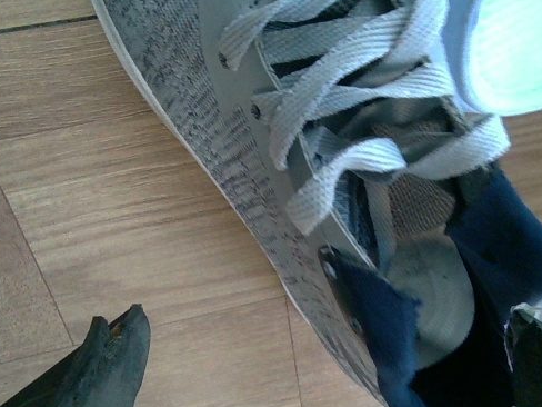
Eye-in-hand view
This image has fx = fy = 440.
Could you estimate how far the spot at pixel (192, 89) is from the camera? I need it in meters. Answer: 0.121m
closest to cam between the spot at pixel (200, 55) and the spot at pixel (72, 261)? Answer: the spot at pixel (200, 55)
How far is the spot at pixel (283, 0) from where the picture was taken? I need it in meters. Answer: 0.092m
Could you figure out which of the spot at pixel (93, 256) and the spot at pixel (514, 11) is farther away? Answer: the spot at pixel (93, 256)
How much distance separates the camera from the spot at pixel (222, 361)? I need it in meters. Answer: 0.234m
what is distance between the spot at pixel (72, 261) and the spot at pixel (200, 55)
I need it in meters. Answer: 0.124m
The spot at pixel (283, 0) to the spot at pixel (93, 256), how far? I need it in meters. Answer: 0.145m
